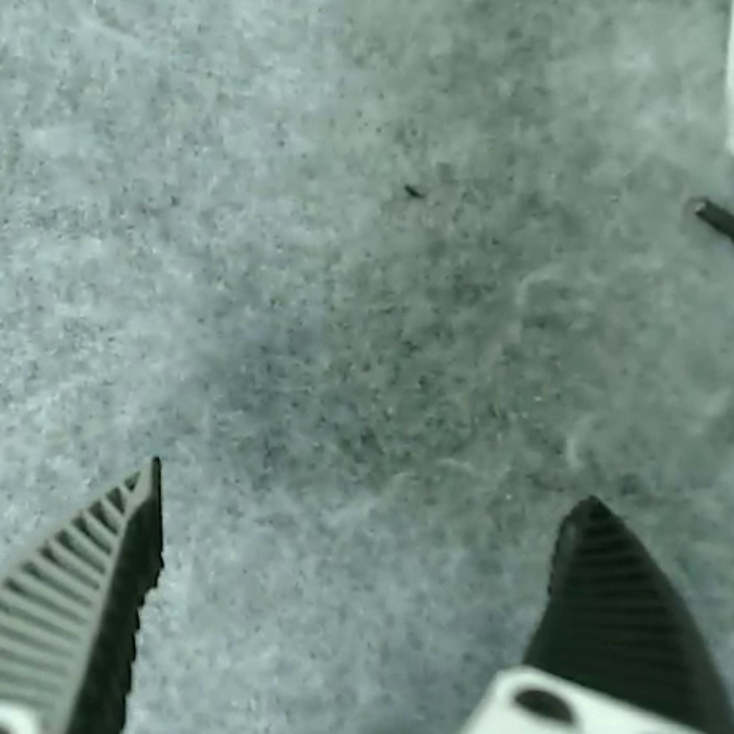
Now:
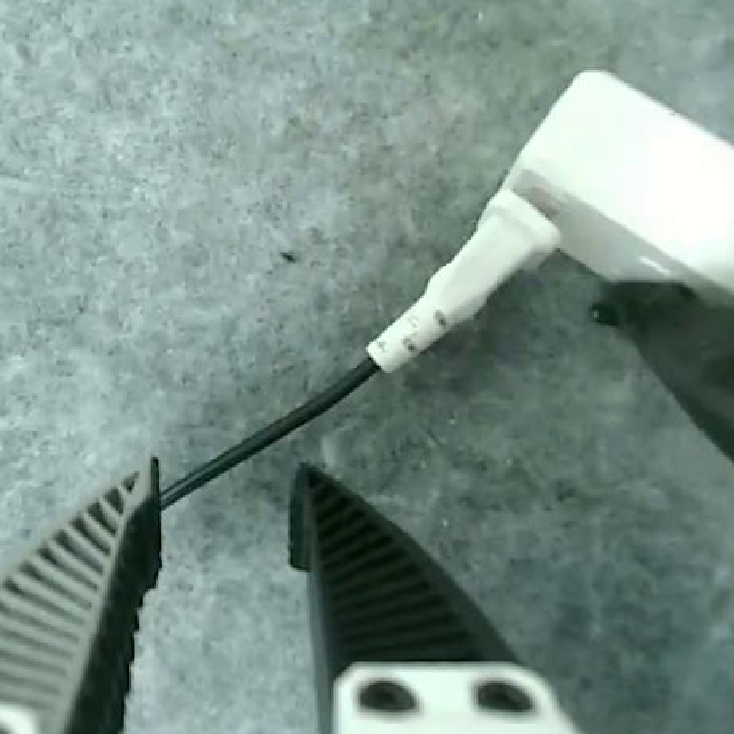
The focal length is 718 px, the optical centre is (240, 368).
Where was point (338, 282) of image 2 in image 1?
[458, 230]
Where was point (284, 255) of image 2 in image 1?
[407, 188]
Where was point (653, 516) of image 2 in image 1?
[706, 526]
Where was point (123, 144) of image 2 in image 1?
[254, 20]
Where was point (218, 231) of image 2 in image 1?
[342, 146]
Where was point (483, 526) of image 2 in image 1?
[544, 506]
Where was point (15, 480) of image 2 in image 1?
[72, 372]
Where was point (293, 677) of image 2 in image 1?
[326, 615]
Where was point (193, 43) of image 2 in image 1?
out of view
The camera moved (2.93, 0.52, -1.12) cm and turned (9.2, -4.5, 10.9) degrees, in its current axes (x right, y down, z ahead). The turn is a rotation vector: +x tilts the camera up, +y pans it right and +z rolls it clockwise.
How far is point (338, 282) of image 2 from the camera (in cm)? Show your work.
Match in image 1: (458, 230)
Lens distortion: small
With the camera's turn undone = (458, 230) rotated by (-9.2, 4.5, -10.9) degrees = (496, 300)
Shift in x = 496 - 338 = 158 px
Pixels from centre = 496 - 240 = 256 px
Depth = (focal length * move right - pixels from centre * move ahead) / shift = (718 * 2.93 - 256 * (-1.12)) / 158 = (2103.74 - (-286.72)) / 158 = 2390.46 / 158 = 15.1 cm
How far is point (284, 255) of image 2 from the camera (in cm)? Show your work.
Match in image 1: (407, 188)
Lens distortion: small
With the camera's turn undone = (407, 188) rotated by (-9.2, 4.5, -10.9) degrees = (435, 271)
Shift in x = 435 - 284 = 151 px
Pixels from centre = 435 - 240 = 195 px
Depth = (focal length * move right - pixels from centre * move ahead) / shift = (718 * 2.93 - 195 * (-1.12)) / 151 = (2103.74 - (-218.4)) / 151 = 2322.14 / 151 = 15.4 cm
